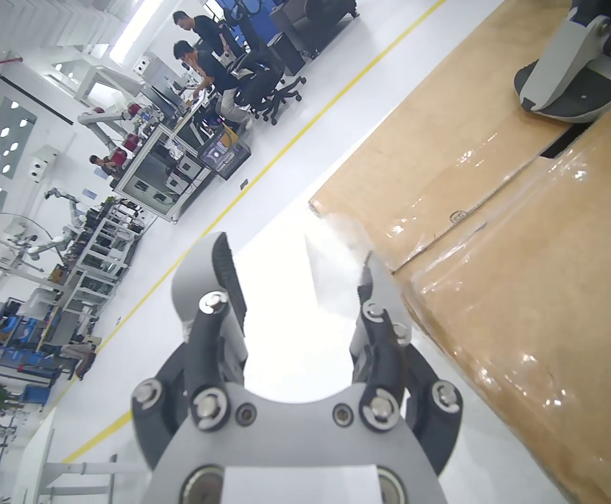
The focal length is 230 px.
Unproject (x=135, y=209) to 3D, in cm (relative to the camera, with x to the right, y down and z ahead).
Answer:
(-334.1, -93.1, 458.8)

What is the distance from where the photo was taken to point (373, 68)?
1844 millimetres

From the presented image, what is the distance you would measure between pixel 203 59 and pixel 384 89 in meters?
2.005

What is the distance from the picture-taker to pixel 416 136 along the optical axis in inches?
6.83

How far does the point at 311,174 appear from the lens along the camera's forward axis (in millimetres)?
1703

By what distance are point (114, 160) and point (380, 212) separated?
13.299 feet

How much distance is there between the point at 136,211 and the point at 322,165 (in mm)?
4599

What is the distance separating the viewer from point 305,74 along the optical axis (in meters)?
2.887

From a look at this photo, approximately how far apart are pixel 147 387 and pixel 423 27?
2.700 m

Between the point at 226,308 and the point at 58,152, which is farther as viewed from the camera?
the point at 58,152

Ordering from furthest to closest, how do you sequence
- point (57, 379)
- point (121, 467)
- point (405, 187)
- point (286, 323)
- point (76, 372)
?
point (57, 379) → point (76, 372) → point (121, 467) → point (286, 323) → point (405, 187)

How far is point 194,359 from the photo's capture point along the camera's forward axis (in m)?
0.069

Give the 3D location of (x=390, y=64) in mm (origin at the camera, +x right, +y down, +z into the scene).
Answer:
(740, -1508, 1716)

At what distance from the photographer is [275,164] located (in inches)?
85.60

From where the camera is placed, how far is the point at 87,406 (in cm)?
252.7

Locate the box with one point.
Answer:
(501,287)

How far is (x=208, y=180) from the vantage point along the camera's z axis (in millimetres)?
3320

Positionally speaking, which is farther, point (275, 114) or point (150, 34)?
point (150, 34)
